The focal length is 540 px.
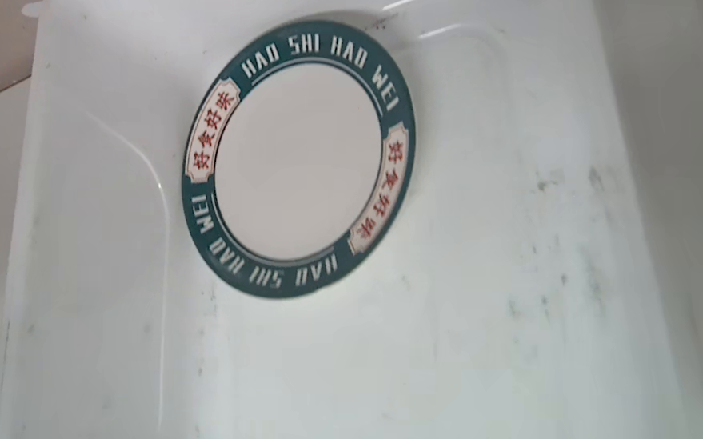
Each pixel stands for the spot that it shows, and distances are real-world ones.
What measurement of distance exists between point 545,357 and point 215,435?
21.5 centimetres

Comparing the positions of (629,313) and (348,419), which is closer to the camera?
(629,313)

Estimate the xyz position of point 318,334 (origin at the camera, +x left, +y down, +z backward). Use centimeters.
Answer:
(2.4, 6.7, -35.0)

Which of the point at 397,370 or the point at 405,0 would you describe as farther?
the point at 405,0

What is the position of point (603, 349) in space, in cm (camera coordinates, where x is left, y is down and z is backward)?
(-11.5, 5.6, -28.8)

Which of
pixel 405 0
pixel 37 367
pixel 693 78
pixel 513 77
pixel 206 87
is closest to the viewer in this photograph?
pixel 693 78

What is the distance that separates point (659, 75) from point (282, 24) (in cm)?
27.1

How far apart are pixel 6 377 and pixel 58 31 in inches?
7.73

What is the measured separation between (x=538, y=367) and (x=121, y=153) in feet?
0.897

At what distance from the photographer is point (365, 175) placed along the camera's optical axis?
1.107ft

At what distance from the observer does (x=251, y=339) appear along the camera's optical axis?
36.9 centimetres

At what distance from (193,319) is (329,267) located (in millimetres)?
118

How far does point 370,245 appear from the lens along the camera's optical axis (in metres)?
0.318

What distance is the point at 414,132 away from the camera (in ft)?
1.042

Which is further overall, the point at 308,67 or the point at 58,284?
the point at 308,67

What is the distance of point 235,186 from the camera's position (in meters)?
0.381

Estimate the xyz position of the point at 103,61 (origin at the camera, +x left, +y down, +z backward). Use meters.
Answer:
(0.167, -0.100, -0.332)

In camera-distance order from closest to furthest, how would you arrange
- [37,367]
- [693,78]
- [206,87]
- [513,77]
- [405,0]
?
[693,78]
[37,367]
[513,77]
[405,0]
[206,87]

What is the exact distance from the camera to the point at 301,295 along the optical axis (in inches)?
13.10

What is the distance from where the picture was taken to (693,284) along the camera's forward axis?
155mm

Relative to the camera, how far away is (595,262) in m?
0.294

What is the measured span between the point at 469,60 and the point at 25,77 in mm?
536

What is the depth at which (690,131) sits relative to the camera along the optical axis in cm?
16.0
